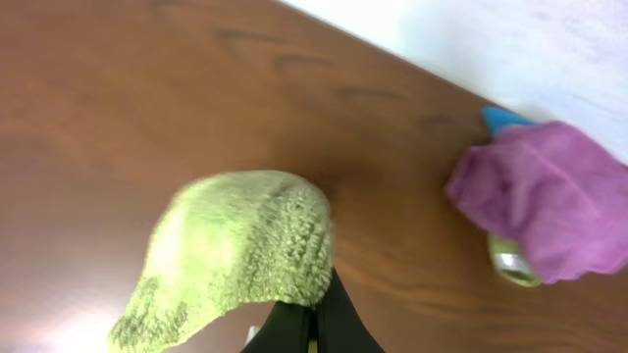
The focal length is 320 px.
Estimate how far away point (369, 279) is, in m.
0.412
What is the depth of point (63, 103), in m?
0.413
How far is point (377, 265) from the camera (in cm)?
41.8
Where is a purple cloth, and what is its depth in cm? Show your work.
Position in the image: (537, 186)
Edges: (518, 240), (599, 146)
Span in pixels = sqrt((599 - 518)^2 + (240 - 146)^2) = 124 px
Real span ≈ 15.5 cm
Distance = focal length * real span / span in pixels = 320 * 15.5 / 124 = 40.0 cm
